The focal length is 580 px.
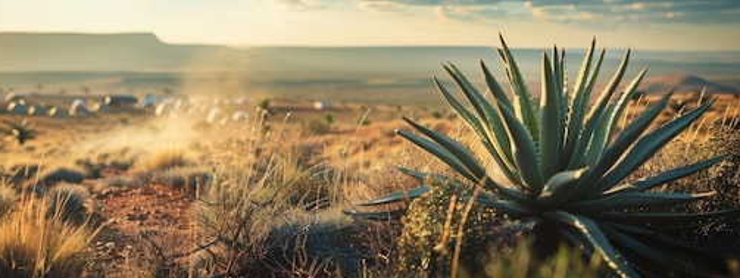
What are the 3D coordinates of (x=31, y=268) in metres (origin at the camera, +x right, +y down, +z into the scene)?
(-2.21, 0.85, 3.66)

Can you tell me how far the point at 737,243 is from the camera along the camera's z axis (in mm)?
4390

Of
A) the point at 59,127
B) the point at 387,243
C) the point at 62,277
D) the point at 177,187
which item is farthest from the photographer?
the point at 59,127

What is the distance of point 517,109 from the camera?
4.41 metres

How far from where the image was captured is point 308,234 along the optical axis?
4.65 meters

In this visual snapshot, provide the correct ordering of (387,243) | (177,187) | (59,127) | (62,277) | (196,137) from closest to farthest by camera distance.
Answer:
(62,277), (387,243), (177,187), (196,137), (59,127)

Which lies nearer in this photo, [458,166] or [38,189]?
[458,166]

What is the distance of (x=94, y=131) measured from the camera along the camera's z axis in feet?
186

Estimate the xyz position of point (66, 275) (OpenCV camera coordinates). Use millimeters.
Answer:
(-1985, 898, 3685)

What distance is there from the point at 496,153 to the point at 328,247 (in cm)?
147

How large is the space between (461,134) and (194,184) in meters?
4.50

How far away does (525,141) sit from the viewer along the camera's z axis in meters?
3.72

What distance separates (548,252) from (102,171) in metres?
14.2

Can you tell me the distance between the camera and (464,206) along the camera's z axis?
3.51 meters

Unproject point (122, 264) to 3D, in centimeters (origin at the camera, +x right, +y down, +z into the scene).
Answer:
(-205, 104, 469)

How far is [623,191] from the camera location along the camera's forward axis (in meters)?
3.99

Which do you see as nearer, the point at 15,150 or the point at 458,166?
the point at 458,166

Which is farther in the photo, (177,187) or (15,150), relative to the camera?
(15,150)

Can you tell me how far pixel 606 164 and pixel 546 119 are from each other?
0.51 metres

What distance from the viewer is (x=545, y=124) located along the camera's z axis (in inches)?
154

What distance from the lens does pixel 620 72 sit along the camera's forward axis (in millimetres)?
4053

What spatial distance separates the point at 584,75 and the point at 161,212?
5.12m

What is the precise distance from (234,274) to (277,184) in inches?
105
